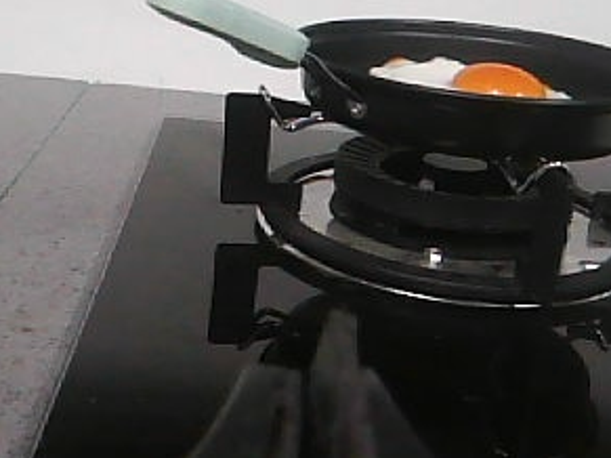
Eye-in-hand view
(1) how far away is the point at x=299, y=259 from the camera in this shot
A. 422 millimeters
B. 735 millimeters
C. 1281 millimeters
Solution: A. 422 millimeters
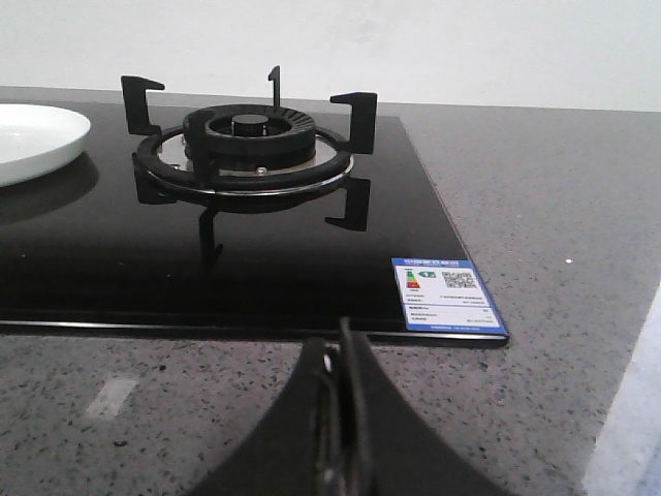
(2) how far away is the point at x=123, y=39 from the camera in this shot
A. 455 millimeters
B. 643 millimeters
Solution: B. 643 millimeters
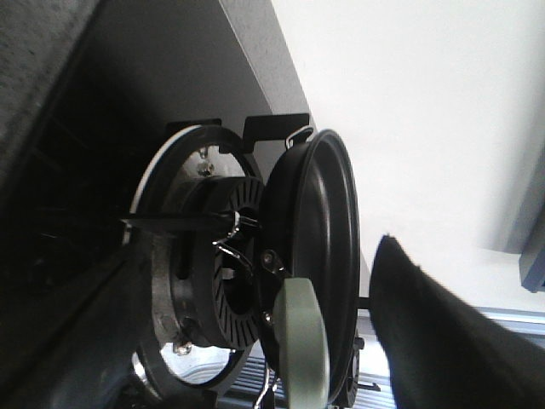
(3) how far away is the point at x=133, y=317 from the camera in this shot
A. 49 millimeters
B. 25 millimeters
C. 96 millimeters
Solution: C. 96 millimeters
